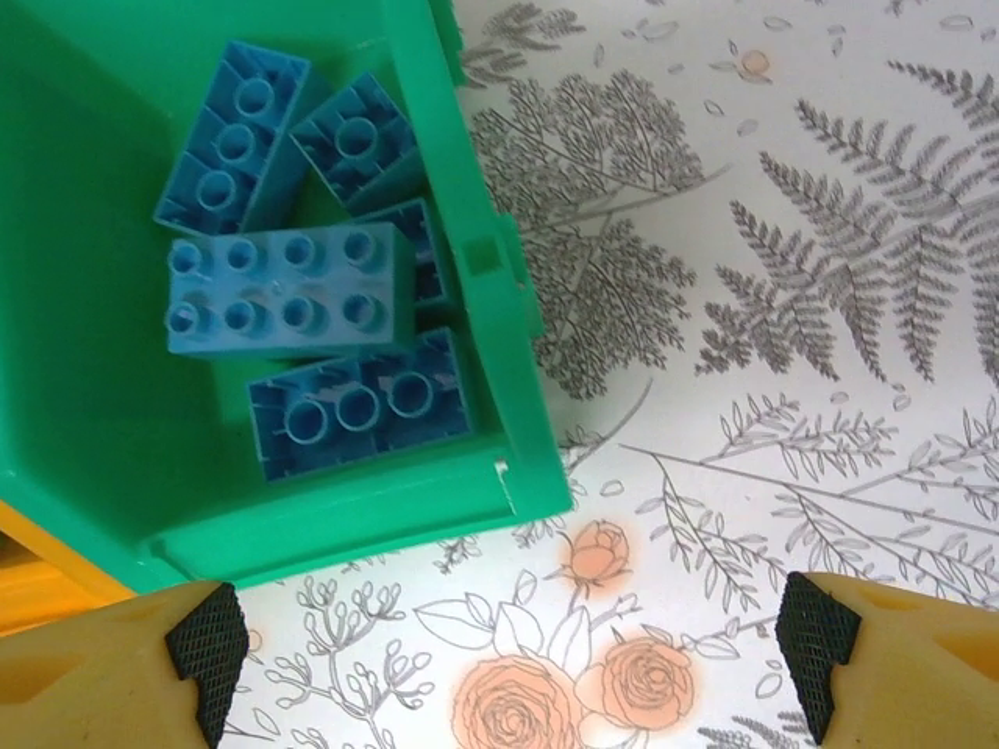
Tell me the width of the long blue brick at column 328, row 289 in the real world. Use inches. 1.3 inches
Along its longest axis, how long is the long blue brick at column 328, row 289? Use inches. 2.5 inches
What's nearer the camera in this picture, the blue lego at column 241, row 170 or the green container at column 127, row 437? The green container
